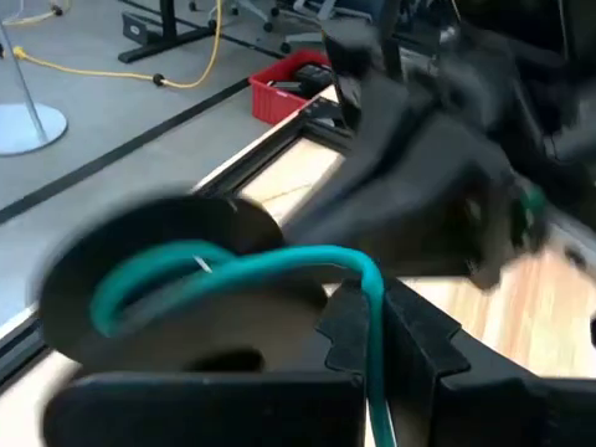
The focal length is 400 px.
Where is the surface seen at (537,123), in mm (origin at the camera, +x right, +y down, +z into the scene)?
(73, -31, 118)

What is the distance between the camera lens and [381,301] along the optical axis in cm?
8.7

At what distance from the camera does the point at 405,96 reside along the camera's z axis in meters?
0.131

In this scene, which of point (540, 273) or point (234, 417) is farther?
point (540, 273)

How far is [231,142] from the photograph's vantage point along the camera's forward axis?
1.964 meters

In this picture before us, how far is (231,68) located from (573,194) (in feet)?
8.711

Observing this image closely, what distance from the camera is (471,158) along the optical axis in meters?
0.106

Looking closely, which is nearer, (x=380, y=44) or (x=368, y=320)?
(x=368, y=320)

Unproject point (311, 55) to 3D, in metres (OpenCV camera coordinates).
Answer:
(0.081, -1.011, 2.420)

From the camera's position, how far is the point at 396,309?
0.264 ft

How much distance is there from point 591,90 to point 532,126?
0.068 feet

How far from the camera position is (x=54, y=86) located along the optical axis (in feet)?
7.083

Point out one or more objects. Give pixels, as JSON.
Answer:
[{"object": "thin teal cord", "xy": [235, 263]}]

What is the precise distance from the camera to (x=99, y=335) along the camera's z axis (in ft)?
0.349

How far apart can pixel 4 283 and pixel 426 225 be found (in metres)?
1.497

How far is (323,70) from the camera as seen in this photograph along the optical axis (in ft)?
7.565

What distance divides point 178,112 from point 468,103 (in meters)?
2.150

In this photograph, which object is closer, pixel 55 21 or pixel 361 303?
pixel 361 303
